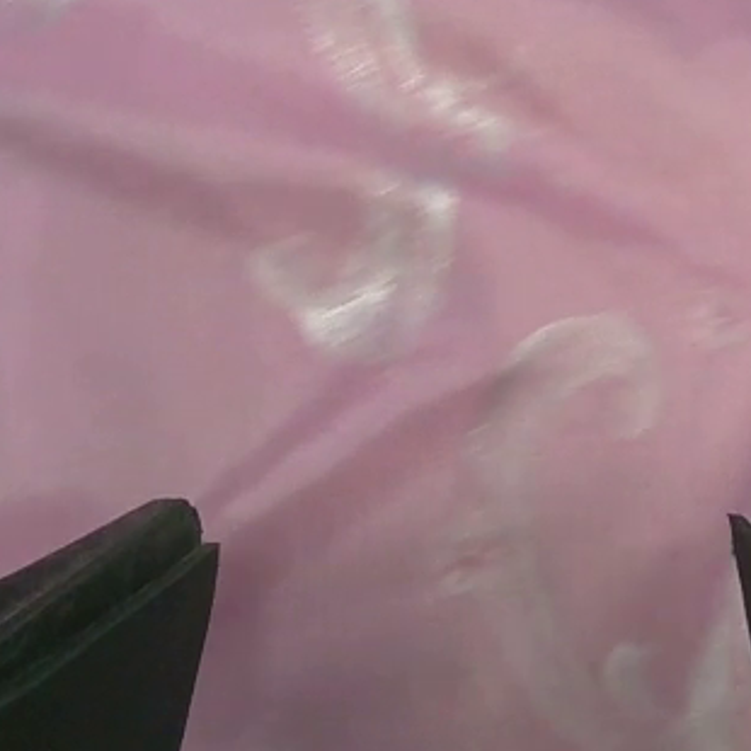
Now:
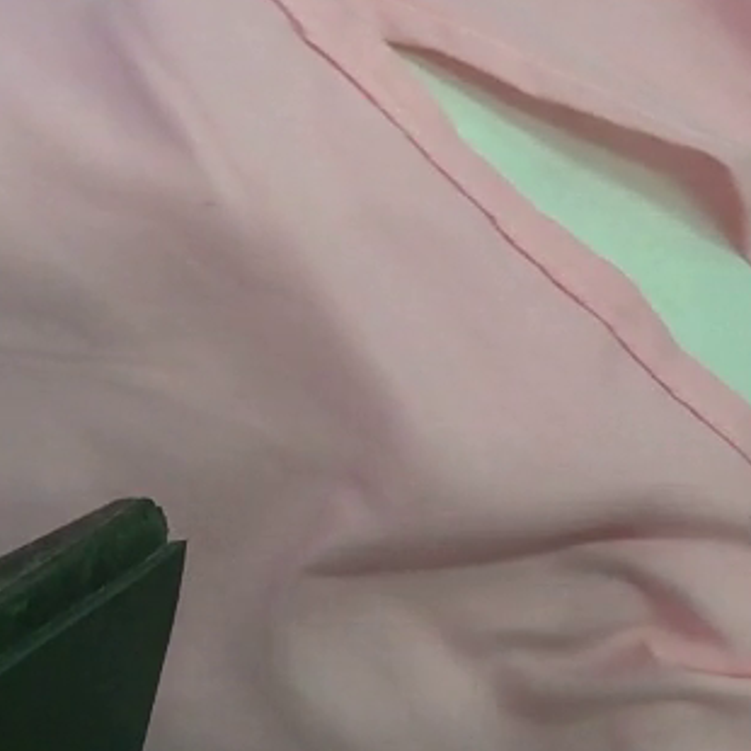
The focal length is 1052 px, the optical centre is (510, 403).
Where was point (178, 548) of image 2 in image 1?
on the gripper
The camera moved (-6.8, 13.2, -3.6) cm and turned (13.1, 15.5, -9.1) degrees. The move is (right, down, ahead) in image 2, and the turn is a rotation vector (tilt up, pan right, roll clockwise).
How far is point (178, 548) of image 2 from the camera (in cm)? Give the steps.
In image 1: it moves with the camera, so can't triangulate
Estimated depth ~ 15.0 cm
